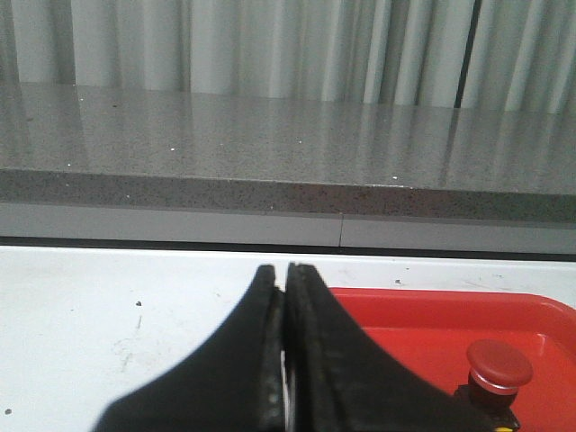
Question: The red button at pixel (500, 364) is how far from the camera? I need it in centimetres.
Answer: 27.0 centimetres

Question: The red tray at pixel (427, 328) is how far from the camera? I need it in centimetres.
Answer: 41.9 centimetres

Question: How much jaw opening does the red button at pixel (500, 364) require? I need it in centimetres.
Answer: 3.6 centimetres

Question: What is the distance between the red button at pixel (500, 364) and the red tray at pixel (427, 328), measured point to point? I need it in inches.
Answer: 5.9 inches

